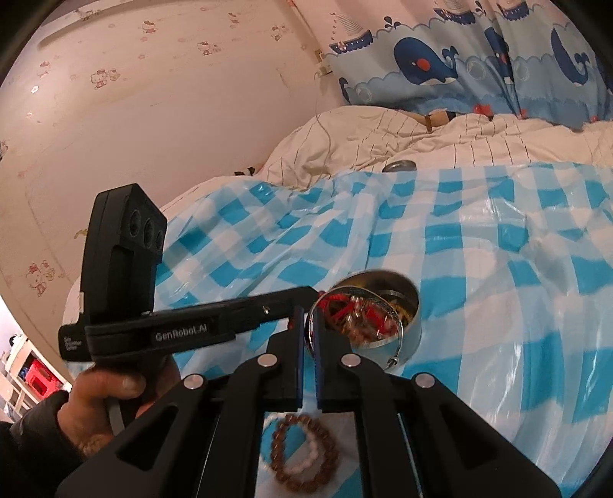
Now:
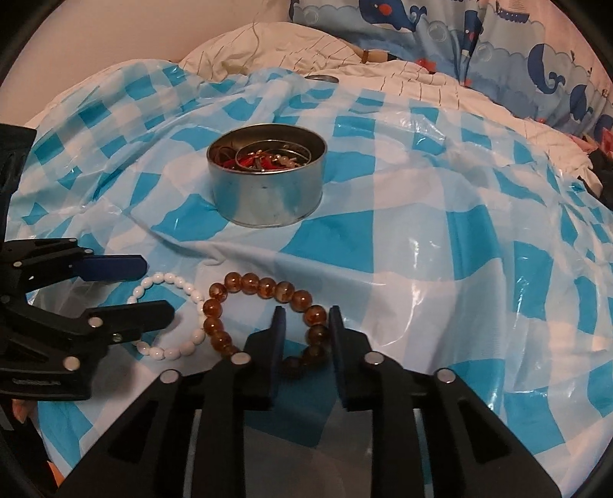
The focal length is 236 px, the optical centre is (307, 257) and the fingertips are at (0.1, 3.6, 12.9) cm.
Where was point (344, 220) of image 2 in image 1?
[439, 365]
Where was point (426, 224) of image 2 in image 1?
[504, 363]
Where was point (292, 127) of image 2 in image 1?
[389, 272]
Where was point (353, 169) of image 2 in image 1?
[447, 299]
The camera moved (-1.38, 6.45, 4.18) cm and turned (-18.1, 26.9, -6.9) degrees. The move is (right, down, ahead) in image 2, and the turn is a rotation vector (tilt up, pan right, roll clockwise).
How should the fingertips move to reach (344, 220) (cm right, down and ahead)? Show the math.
Same point in image 1: (439, 365)
Lens distortion: too large to triangulate
Depth by eye: about 16.3 cm
Right of the camera = (x - centre x) * depth / focal length = (344 - 307) * 16.3 / 236 = 2.6 cm
Down from the camera = (y - centre y) * depth / focal length = (220 - 257) * 16.3 / 236 = -2.6 cm
Offset = (right, down, depth) - fingertips = (2.6, -2.6, 16.3) - (0.1, 3.6, 12.9) = (2.5, -6.2, 3.4) cm
If I closed now, would that point be between the fingertips? no
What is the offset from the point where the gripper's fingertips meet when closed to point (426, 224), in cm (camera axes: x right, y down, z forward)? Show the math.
Same point in image 1: (504, 363)
Lens distortion: too large to triangulate
Depth by eye: about 14.1 cm
Right of the camera: about 7.8 cm
Down from the camera: about -2.1 cm
Offset = (right, down, depth) - fingertips = (7.8, -2.1, 14.1) - (0.1, 3.6, 12.9) = (7.7, -5.7, 1.2) cm
If I closed now, would that point be between the fingertips? no
